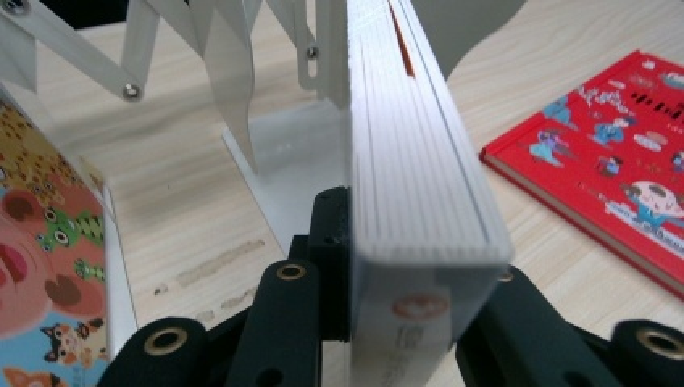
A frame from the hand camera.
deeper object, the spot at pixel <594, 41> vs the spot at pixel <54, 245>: The spot at pixel <594, 41>.
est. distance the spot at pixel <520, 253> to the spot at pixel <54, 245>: 220mm.
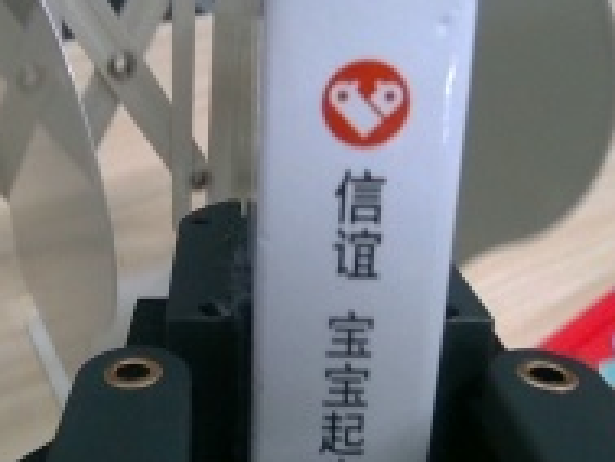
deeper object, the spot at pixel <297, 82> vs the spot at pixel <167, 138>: The spot at pixel <167, 138>.
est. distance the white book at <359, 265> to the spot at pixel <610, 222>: 314mm.
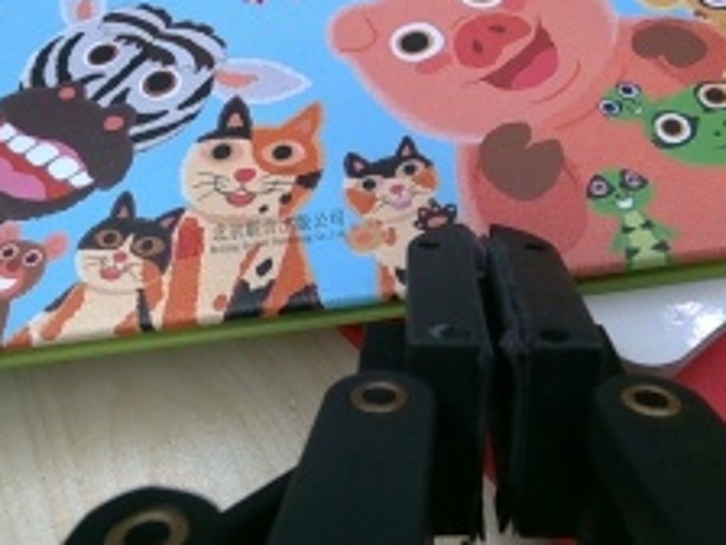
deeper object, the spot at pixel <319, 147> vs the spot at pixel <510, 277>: The spot at pixel <319, 147>.
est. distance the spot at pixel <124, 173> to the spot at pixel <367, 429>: 70mm.
